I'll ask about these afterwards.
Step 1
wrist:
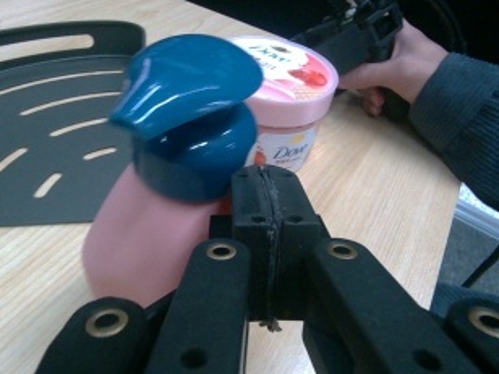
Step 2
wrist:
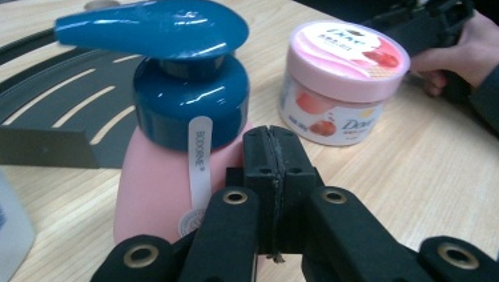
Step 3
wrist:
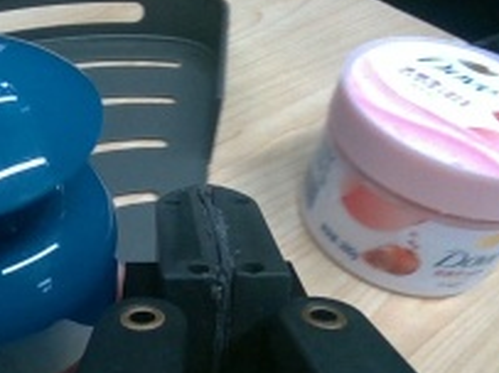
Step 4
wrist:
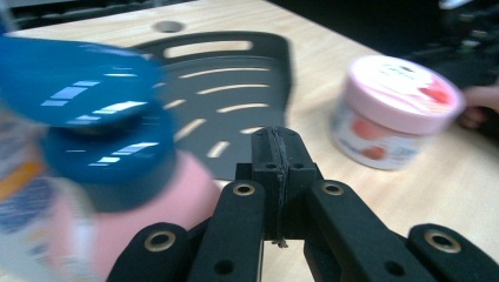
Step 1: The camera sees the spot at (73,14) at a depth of 43 centimetres.
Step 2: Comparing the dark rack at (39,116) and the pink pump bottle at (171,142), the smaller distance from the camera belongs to the pink pump bottle.
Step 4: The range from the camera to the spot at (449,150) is 28 centimetres.
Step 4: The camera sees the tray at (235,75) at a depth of 33 centimetres.
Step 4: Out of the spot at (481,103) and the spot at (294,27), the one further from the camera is the spot at (294,27).
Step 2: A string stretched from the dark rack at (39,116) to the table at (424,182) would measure 33 centimetres.
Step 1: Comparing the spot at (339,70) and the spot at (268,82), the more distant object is the spot at (339,70).
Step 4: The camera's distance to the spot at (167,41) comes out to 31 centimetres.
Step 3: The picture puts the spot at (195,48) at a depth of 36 centimetres.
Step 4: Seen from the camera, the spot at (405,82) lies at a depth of 22 centimetres.
